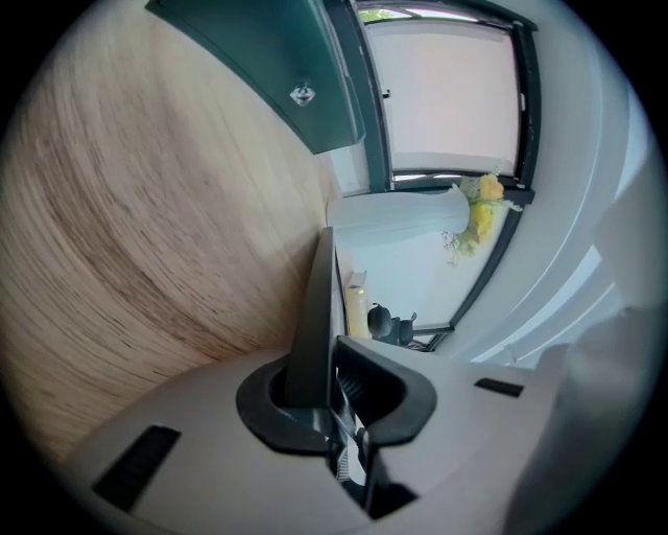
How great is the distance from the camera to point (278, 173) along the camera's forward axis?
118mm

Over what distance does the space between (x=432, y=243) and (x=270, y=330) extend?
102.7 centimetres

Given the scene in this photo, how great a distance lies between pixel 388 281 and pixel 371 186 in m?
0.73

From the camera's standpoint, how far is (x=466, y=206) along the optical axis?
20.0 cm

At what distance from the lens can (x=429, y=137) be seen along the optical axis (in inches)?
22.23

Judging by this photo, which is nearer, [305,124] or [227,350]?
[227,350]

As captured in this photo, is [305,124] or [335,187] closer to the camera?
[305,124]

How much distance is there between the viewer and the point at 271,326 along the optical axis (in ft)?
0.32

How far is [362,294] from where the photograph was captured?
33.7 centimetres

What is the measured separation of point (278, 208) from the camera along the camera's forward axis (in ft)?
0.38

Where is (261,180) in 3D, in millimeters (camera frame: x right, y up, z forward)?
(-49, 59, 97)

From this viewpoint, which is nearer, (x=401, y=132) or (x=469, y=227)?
(x=469, y=227)

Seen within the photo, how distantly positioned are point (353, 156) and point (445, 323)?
203.9cm

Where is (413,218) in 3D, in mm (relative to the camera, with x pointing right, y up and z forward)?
(130, 72, 228)

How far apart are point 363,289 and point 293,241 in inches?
9.41

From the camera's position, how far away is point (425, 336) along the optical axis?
202.8cm

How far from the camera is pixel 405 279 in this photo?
111.9cm

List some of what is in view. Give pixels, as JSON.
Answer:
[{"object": "green box", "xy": [281, 74]}]
